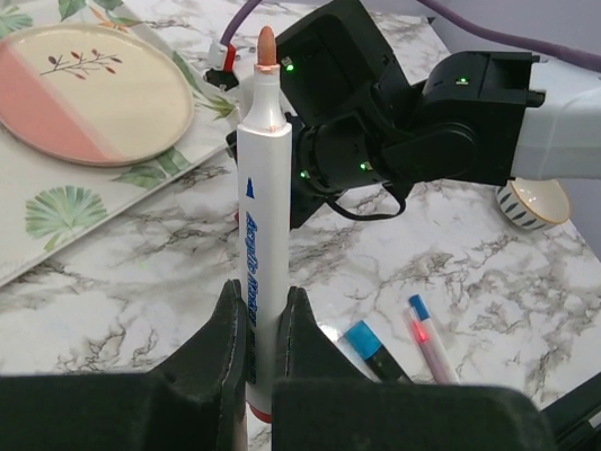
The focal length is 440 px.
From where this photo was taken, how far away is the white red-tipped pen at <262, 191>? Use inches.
Depth: 3.9in.
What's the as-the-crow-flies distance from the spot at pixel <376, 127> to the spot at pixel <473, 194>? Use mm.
Roughly 432mm.
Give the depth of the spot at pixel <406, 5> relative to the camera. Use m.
That's 0.881m.
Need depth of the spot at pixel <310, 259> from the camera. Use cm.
49.1cm, roughly.
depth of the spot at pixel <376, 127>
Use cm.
Around 29.1cm.
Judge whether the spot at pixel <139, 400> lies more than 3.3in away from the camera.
no
